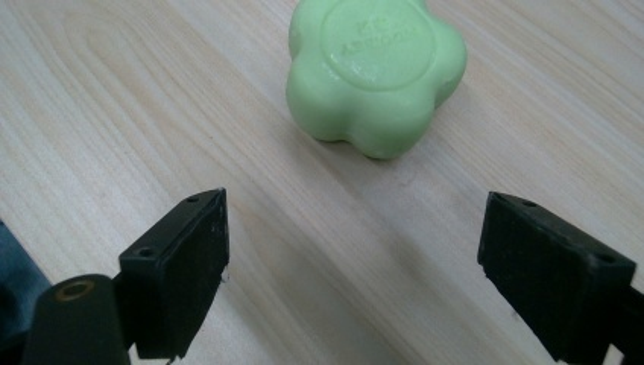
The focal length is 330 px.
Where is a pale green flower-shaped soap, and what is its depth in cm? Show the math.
Position in the image: (378, 55)
Edge pixels: (289, 79), (459, 79)
Size in pixels = 459 - 289 = 170 px
Physical size ≈ 5.8 cm
Depth = focal length · physical size / size in pixels = 330 · 5.8 / 170 = 11.3 cm
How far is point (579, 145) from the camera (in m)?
0.142
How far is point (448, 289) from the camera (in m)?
0.126
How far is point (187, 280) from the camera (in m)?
0.070
